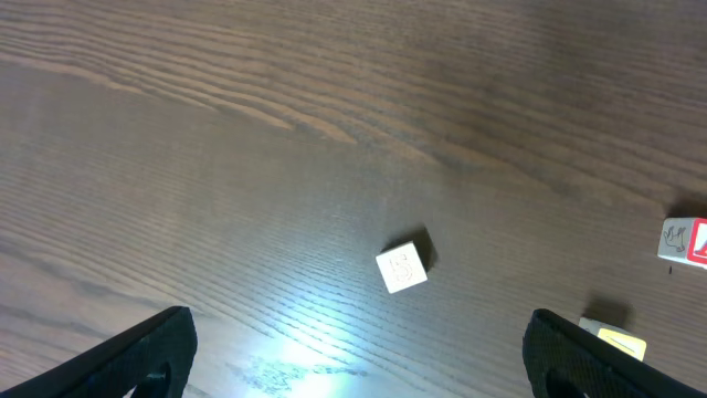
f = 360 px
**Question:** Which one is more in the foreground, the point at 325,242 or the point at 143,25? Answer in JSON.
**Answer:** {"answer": "point at 325,242"}

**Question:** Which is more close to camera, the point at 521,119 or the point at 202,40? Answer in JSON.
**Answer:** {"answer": "point at 521,119"}

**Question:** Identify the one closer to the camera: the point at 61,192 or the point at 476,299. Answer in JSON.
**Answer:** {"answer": "point at 476,299"}

